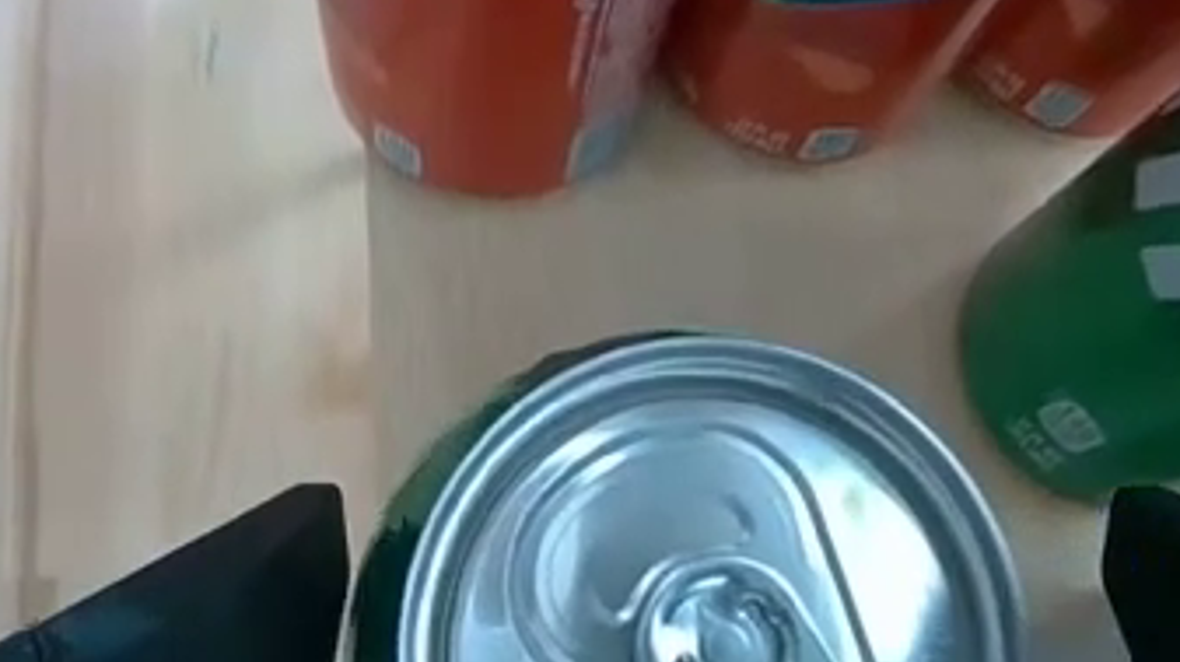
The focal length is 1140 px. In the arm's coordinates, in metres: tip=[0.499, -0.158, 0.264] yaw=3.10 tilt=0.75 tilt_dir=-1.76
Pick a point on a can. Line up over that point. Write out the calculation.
Can: pixel (709, 649)
Where the gripper would land: (757, 544)
Gap right in the image ≈ -0.007 m
Gap up in the image ≈ -0.011 m
Image right, in the arm's axes = (cos(yaw), sin(yaw)) = (cos(3.10), sin(3.10)) = (-0.999, 0.042)
Image up, in the arm's axes = (-sin(yaw), cos(yaw)) = (-0.042, -0.999)
Move = gap right · image right + gap up · image up = -0.007 · (-0.999, 0.042) + (-0.011) · (-0.042, -0.999) = (0.007, 0.011) m
Target = tip + move = (0.499, -0.158) + (0.007, 0.011) = (0.506, -0.147) m
Distance to move = √(0.007² + 0.011²) = 0.013 m
Lined up already (within 0.02 m)? 0.013 < 0.02, so yes
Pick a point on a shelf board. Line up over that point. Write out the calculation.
Shelf board: pixel (691, 264)
Where the gripper would land: (757, 544)
Gap right in the image ≈ 0.013 m (measured in the arm's xy plane; from this camera angle, the point appears left of the landing spot)
Gap up in the image ≈ 0.081 m
Image right, in the arm's axes = (cos(yaw), sin(yaw)) = (cos(3.10), sin(3.10)) = (-0.999, 0.042)
Image up, in the arm's axes = (-sin(yaw), cos(yaw)) = (-0.042, -0.999)
Move = gap right · image right + gap up · image up = 0.013 · (-0.999, 0.042) + 0.081 · (-0.042, -0.999) = (-0.016, -0.080) m
Target = tip + move = (0.499, -0.158) + (-0.016, -0.080) = (0.483, -0.238) m
Distance to move = √((-0.016)² + (-0.080)²) = 0.082 m
Lined up already (within 0.02 m)? 0.082 ≥ 0.02, so no
